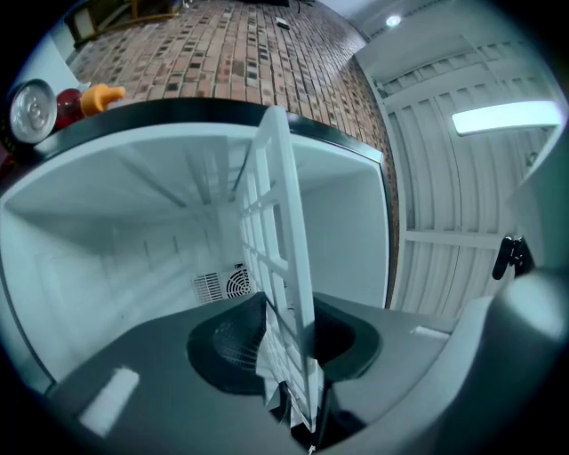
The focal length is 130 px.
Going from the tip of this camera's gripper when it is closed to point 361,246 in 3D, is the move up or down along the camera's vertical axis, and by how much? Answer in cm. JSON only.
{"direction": "up", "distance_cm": 2.6}

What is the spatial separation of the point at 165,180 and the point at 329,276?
27.0cm

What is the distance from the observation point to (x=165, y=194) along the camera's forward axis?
124 mm

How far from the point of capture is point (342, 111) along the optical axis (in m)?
0.63

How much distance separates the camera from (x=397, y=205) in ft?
3.35

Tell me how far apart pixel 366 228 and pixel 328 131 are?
0.423ft

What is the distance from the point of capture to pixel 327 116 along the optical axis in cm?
56.6

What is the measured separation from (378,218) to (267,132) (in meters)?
0.16

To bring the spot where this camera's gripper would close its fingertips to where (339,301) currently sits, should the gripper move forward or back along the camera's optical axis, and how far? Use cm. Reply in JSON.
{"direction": "back", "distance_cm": 3.7}

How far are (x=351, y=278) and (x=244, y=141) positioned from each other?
22.3 centimetres

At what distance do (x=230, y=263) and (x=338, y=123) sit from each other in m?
0.84

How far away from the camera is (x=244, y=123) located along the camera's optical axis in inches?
2.54

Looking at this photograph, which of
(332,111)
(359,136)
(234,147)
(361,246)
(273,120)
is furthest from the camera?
(359,136)

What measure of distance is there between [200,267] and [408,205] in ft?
6.58

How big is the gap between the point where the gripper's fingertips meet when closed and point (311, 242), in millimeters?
149

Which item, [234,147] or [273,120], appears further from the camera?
[234,147]

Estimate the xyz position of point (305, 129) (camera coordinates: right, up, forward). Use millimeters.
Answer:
(15, 72, 85)

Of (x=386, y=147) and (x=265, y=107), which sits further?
(x=386, y=147)

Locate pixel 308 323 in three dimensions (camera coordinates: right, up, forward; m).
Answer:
(0.014, -0.056, 0.067)

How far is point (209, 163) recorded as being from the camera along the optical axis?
9.7cm

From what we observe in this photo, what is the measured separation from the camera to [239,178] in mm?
130

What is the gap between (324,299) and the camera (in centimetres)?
7.8

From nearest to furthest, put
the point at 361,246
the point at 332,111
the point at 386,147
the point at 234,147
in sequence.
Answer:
the point at 234,147, the point at 361,246, the point at 332,111, the point at 386,147

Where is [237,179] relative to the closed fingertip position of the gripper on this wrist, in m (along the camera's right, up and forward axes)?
(-0.057, 0.104, 0.022)

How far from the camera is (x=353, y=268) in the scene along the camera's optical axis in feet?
0.61

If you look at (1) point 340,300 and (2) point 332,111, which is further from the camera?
(2) point 332,111

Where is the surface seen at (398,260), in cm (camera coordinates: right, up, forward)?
(117.0, -34.8, 111.1)
